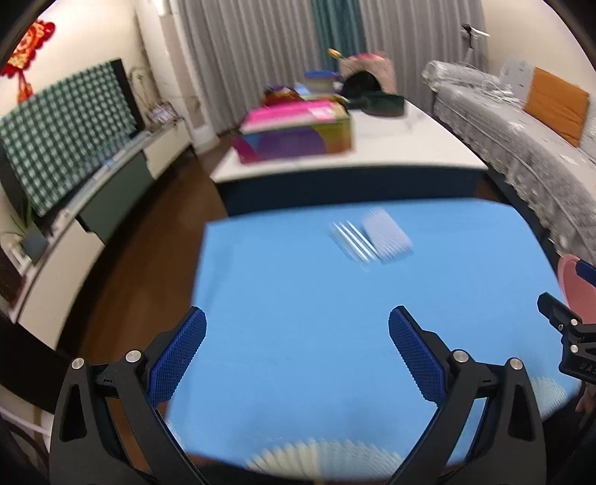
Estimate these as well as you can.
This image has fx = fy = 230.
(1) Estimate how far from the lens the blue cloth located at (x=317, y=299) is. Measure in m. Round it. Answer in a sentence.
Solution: The blue cloth located at (x=317, y=299) appears at a camera distance of 0.34 metres.
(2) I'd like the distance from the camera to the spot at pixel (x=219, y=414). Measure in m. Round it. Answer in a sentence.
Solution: The picture puts the spot at pixel (x=219, y=414) at a depth of 0.23 metres.
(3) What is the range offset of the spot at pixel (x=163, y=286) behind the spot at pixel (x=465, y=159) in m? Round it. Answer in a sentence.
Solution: Measured from the camera, the spot at pixel (x=163, y=286) sits behind the spot at pixel (x=465, y=159) by 0.47 metres.
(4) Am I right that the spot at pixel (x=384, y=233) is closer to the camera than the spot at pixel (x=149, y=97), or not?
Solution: yes
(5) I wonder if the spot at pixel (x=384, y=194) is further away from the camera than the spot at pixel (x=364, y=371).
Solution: yes
